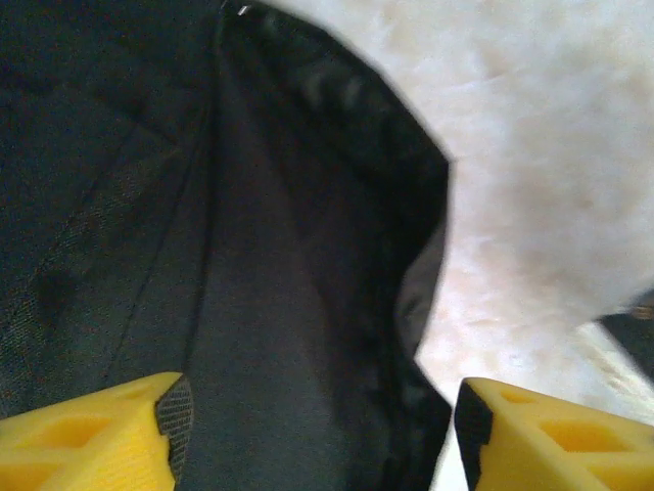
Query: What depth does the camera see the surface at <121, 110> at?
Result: 0.246 metres
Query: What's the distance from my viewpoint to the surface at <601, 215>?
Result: 0.354 metres
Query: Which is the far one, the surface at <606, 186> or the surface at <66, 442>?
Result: The surface at <606, 186>
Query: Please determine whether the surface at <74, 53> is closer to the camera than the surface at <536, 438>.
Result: No
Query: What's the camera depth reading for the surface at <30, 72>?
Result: 0.235 metres
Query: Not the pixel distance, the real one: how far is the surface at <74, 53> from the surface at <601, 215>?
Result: 0.425 metres
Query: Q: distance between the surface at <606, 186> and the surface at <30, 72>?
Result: 0.448 metres
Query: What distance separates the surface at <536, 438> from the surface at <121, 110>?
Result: 0.267 metres
